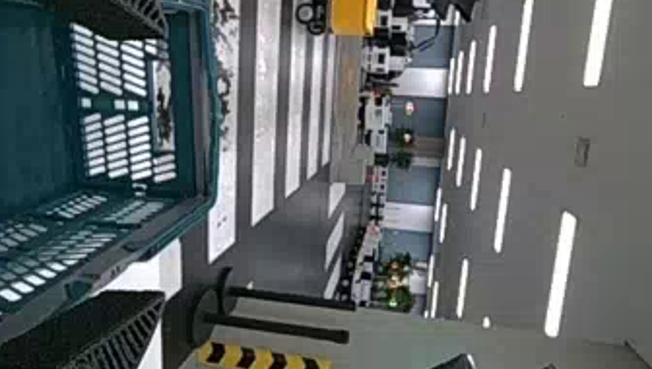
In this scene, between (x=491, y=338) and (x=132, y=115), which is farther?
(x=491, y=338)

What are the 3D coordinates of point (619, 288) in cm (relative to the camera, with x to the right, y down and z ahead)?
(206.1, 72.7, 295.8)

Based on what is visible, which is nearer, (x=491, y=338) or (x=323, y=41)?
(x=491, y=338)

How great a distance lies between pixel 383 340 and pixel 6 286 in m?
2.694

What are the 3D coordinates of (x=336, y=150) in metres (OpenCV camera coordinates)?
(0.173, -0.555, 6.803)

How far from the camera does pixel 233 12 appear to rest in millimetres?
2548

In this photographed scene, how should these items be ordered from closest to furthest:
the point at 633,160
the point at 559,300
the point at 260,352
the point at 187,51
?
the point at 187,51 → the point at 260,352 → the point at 633,160 → the point at 559,300

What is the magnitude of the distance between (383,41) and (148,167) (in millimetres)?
8940

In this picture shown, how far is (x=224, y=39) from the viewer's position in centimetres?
244.7

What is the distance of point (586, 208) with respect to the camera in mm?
3544

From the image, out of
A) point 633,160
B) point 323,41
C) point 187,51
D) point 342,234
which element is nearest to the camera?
point 187,51

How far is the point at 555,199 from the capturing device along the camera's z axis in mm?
4223

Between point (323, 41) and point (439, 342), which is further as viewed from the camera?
point (323, 41)

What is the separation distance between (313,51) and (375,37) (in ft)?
14.582

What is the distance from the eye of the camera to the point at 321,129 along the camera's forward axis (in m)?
5.551

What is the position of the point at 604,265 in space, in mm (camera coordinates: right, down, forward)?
(2112, 610, 3195)

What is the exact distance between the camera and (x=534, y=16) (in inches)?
212.78

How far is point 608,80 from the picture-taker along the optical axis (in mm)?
3315

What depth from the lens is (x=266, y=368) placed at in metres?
2.453

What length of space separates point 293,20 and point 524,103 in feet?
11.316

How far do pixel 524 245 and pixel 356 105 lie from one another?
411.0cm

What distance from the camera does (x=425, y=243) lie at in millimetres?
13099

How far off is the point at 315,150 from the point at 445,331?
9.735 ft
